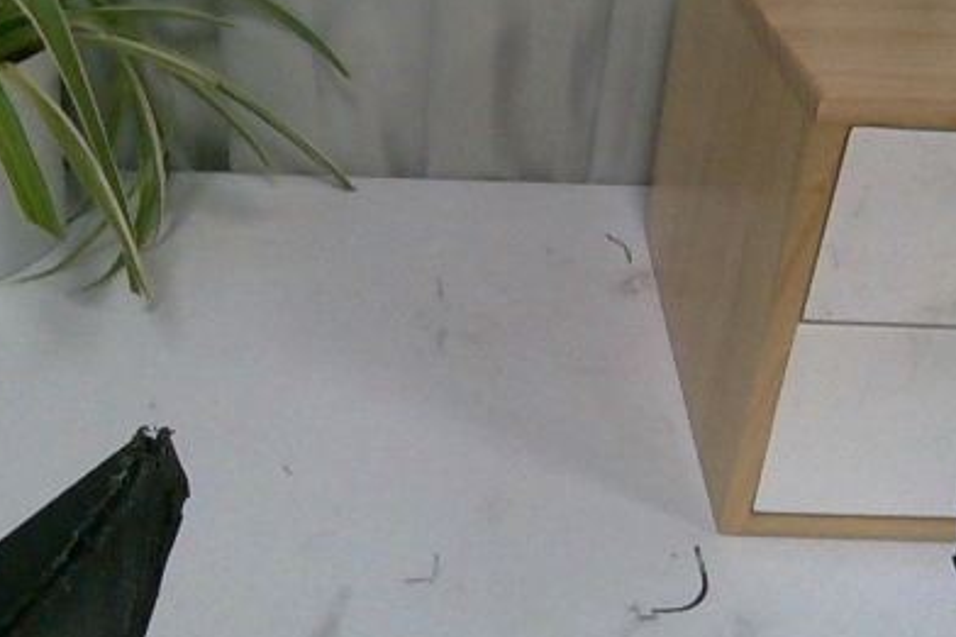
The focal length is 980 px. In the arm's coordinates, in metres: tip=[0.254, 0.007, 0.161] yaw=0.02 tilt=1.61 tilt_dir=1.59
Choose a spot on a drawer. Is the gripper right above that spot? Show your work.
Drawer: pixel (908, 225)
Where the gripper would land: below the picture
Error right in the picture ≈ 0.149 m
Error up in the picture ≈ 0.222 m
Picture right, in the arm's axes = (cos(yaw), sin(yaw)) = (cos(0.02), sin(0.02)) = (1.000, 0.020)
Picture up, in the arm's axes = (-sin(yaw), cos(yaw)) = (-0.020, 1.000)
Move = error right × picture right + error up × picture up = 0.149 × (1.000, 0.020) + 0.222 × (-0.020, 1.000) = (0.145, 0.225) m
Target = tip + move = (0.254, 0.007) + (0.145, 0.225) = (0.399, 0.232) m
Length of the move = √(0.145² + 0.225²) = 0.268 m
Lined up (within 0.02 m)? 0.268 ≥ 0.02, so no
